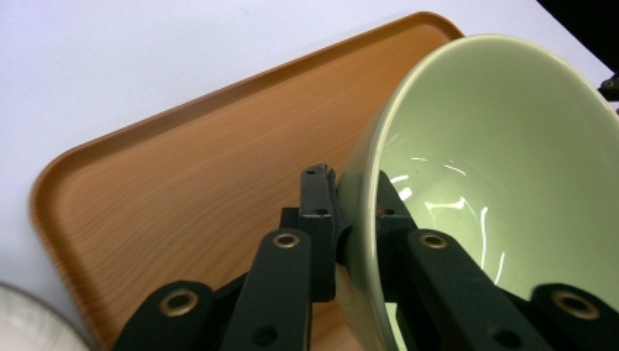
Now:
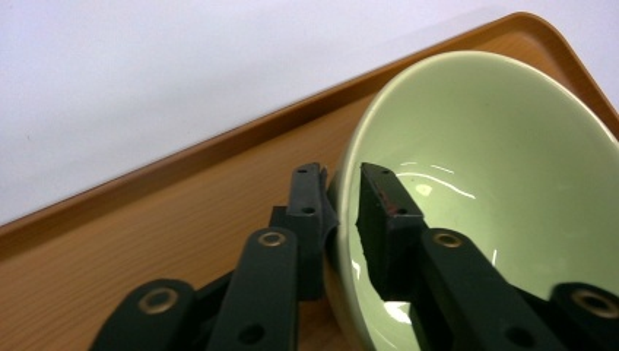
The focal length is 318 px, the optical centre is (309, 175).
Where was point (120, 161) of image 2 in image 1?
[177, 102]
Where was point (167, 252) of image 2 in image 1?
[207, 146]
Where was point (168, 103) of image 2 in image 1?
[200, 72]
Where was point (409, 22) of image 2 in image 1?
[347, 21]
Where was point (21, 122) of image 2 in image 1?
[123, 83]
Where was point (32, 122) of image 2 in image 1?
[129, 83]
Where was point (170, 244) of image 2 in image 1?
[209, 143]
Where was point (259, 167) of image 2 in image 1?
[256, 104]
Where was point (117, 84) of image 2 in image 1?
[171, 63]
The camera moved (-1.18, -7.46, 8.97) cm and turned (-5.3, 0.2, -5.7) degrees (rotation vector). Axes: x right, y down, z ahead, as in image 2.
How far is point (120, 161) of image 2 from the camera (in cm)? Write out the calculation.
In image 1: (177, 102)
Lens distortion: small
With the camera's turn undone = (177, 102) rotated by (5.3, -0.2, 5.7) degrees = (182, 57)
Parallax in y = 57 - 161 = -104 px
Pixels from centre = 57 - 175 = -118 px
Depth = (focal length * move down - pixels from centre * move ahead) / parallax = (318 * (-7.46) - (-118) * 8.97) / (-104) = (-2372.28 - (-1058.46)) / (-104) = -1313.82 / (-104) = 12.6 cm
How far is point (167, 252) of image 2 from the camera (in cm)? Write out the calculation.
In image 1: (207, 146)
Lens distortion: small
With the camera's turn undone = (207, 146) rotated by (5.3, -0.2, 5.7) degrees = (209, 106)
Parallax in y = 106 - 252 = -146 px
Pixels from centre = 106 - 175 = -69 px
Depth = (focal length * move down - pixels from centre * move ahead) / parallax = (318 * (-7.46) - (-69) * 8.97) / (-146) = (-2372.28 - (-618.93)) / (-146) = -1753.35 / (-146) = 12.0 cm
